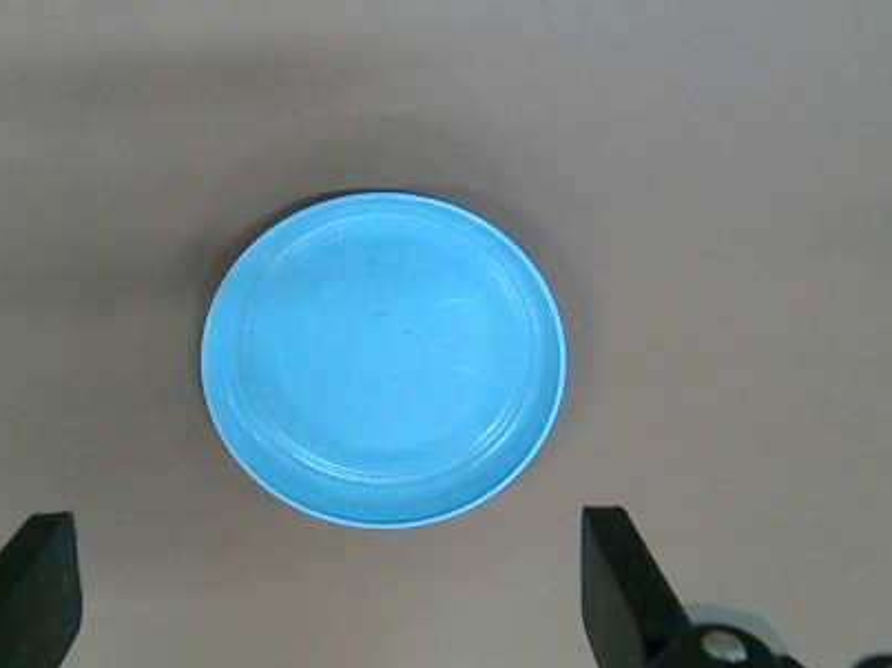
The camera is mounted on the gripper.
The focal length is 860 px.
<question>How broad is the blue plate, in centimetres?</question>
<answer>19.7</answer>
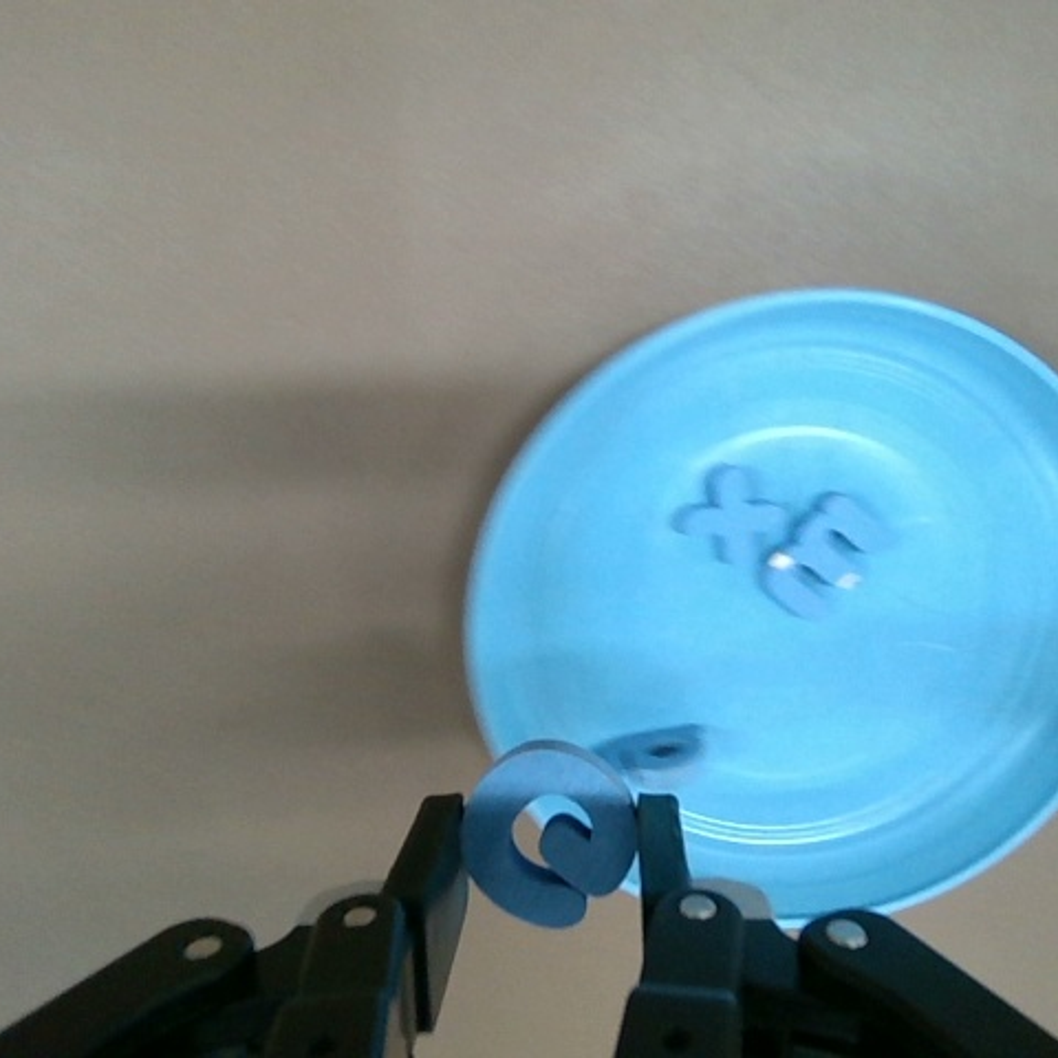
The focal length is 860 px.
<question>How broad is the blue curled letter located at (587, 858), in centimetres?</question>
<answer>3.2</answer>
